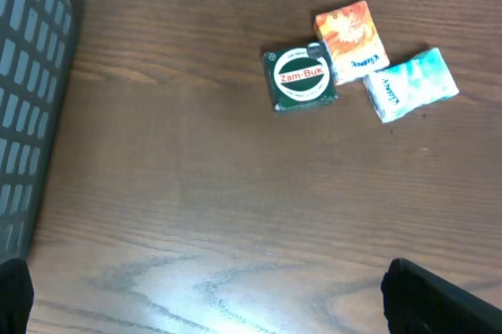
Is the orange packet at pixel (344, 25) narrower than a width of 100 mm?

yes

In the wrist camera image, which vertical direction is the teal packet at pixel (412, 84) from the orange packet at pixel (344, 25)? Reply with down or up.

down

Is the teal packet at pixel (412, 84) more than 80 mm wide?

no

